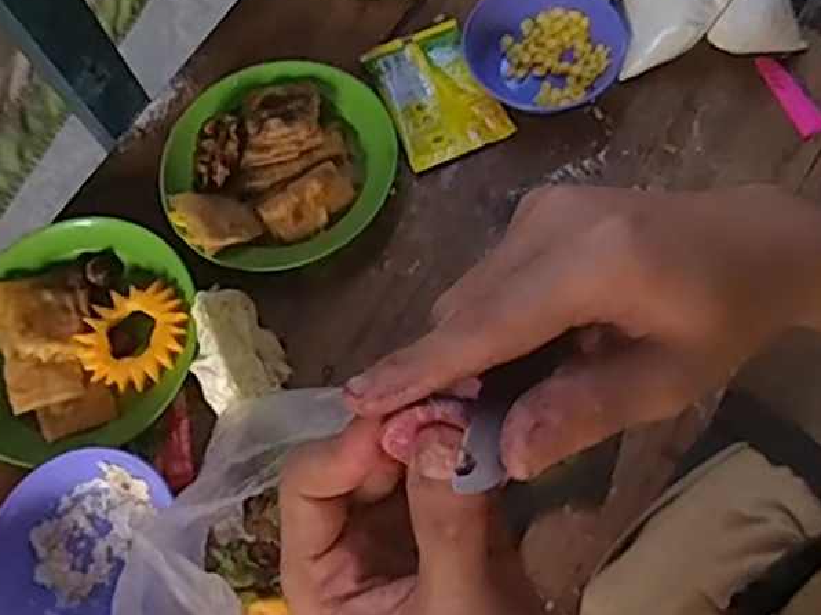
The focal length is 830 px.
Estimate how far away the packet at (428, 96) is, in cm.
81.1
